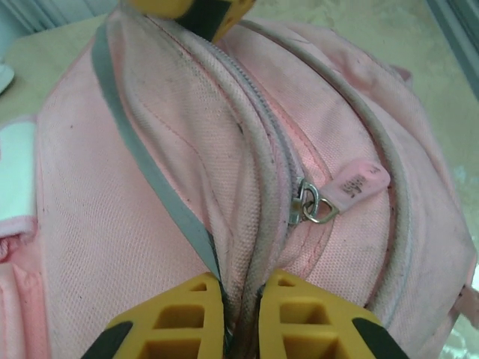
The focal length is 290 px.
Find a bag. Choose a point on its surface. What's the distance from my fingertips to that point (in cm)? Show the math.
Where the fingertips would meet: at (238, 284), depth ≈ 9.4 cm
Bag: at (265, 151), depth ≈ 7.9 cm
Ahead = object depth - fingertip depth = 7.9 - 9.4 = -1.5 cm
Right of the fingertips ≈ 0.7 cm
Down from the fingertips ≈ -4.1 cm
Total distance = sqrt(ahead^2 + right^2 + down^2) = sqrt((-1.5)^2 + 0.7^2 + (-4.1)^2) = 4.4 cm
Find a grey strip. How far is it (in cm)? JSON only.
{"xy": [200, 238], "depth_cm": 10.0}
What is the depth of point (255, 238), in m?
0.08
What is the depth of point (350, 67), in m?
0.15
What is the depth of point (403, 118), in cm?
13.7
